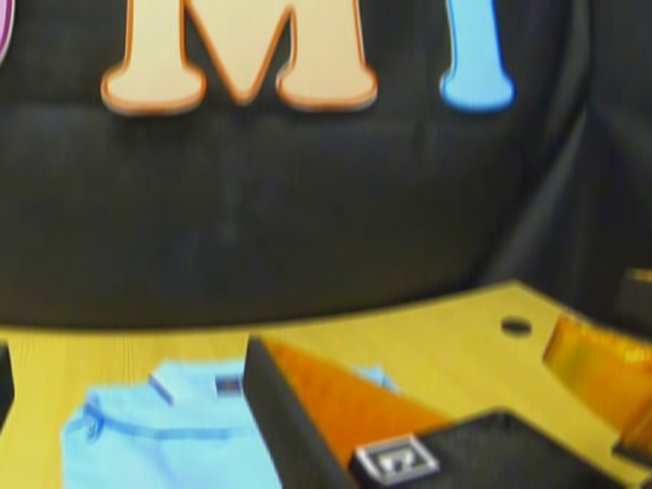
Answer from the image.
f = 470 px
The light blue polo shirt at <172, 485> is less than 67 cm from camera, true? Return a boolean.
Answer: true
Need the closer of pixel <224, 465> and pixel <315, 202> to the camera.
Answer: pixel <224, 465>
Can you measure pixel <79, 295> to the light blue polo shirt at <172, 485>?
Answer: approximately 28.7 cm
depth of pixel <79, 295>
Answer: approximately 48.0 cm
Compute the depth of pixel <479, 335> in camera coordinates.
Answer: approximately 62.7 cm
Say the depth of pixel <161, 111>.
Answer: approximately 43.3 cm
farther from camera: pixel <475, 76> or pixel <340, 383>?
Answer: pixel <475, 76>
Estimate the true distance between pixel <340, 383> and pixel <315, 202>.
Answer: approximately 45.4 cm
